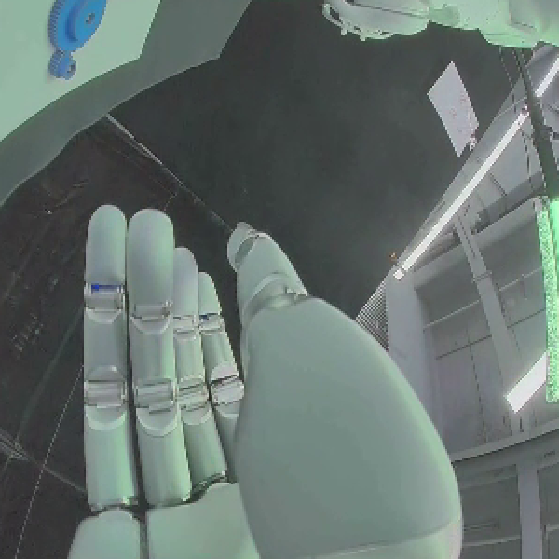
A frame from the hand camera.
Prompt: How much farther from the viewer is pixel (492, 213) than pixel (149, 95) (mm)?
Response: 1770 millimetres

Prompt: How much distance separates the camera from pixel (481, 369) (mm)?
Response: 2045 millimetres

Prompt: Give me the range from the camera to pixel (226, 90). Report lengths in mm.
Response: 806 millimetres

Prompt: is pixel (125, 94) behind pixel (341, 146) depth-wise
Response: Nope

Prompt: Can you tell how far pixel (336, 112) is from the camera (mm)?
Response: 899 millimetres

